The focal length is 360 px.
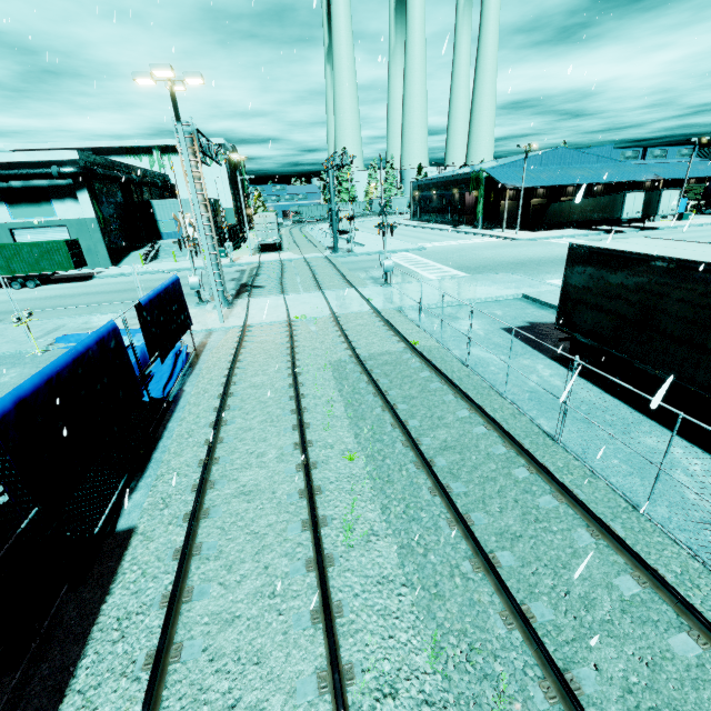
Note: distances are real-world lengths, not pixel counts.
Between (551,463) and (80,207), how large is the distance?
44.8 meters

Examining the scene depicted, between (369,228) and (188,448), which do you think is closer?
(188,448)

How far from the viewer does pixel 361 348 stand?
13.4m

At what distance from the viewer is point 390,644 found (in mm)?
4539

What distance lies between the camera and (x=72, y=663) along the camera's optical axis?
15.2ft

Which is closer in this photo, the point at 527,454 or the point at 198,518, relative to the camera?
the point at 198,518

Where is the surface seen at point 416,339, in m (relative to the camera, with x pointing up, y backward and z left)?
(0.63, -13.95, -2.38)

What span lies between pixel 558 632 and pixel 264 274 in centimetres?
2877

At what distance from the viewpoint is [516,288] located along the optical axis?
20.4 m

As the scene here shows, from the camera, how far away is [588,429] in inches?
342

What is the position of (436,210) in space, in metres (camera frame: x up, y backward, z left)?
(27.30, -66.94, -15.17)

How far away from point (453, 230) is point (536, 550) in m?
55.0

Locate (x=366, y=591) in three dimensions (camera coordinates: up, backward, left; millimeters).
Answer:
(-3419, -5148, -153)

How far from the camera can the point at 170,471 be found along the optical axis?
7.81m

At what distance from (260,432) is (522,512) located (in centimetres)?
596

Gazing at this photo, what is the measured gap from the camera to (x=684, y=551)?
5527 mm

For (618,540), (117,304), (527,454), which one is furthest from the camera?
(117,304)

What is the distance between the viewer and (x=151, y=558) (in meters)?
5.85

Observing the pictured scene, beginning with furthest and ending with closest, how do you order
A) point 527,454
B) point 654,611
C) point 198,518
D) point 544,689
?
1. point 527,454
2. point 198,518
3. point 654,611
4. point 544,689

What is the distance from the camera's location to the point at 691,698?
3891 millimetres

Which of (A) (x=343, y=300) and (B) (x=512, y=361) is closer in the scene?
(B) (x=512, y=361)

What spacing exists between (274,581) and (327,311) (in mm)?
14061

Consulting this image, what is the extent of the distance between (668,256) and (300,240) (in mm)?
48936
